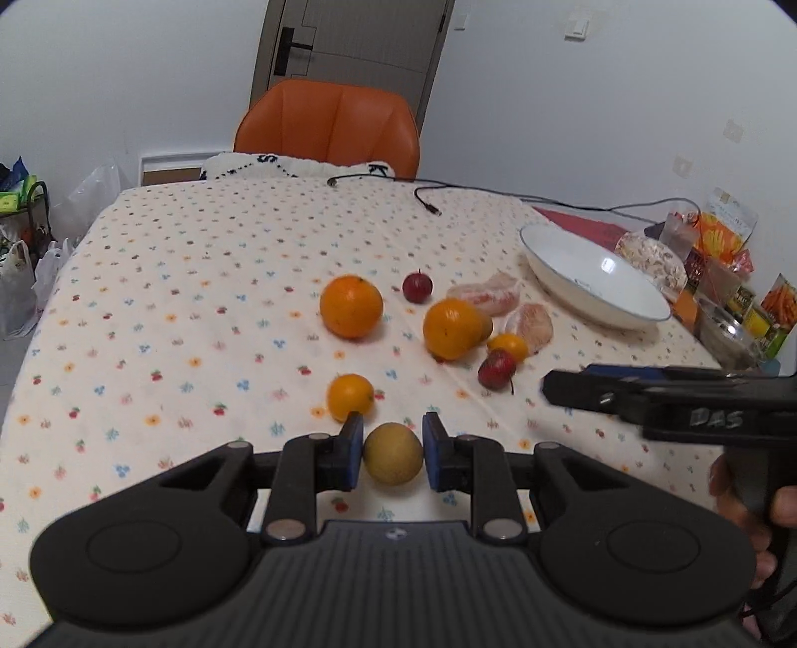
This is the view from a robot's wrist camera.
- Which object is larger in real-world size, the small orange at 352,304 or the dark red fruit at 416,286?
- the small orange
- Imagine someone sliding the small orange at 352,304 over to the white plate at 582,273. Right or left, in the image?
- right
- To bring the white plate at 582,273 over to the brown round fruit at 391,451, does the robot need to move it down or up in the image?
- down
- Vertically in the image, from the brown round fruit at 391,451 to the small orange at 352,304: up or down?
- up
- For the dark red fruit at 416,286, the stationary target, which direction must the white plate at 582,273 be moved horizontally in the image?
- left
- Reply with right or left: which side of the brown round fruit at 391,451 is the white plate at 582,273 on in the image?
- right
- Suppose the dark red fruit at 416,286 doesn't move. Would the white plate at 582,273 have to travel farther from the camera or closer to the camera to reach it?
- closer
